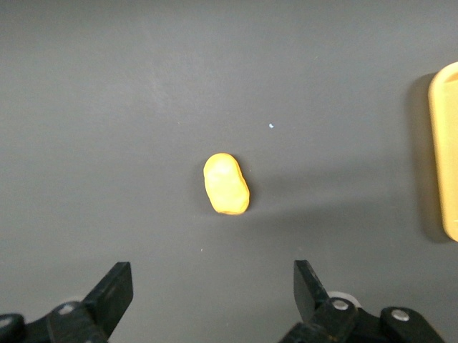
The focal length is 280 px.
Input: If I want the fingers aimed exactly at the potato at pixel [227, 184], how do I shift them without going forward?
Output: Right 0.004 m, up 0.029 m.
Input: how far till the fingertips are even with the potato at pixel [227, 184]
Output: Roughly 0.223 m.
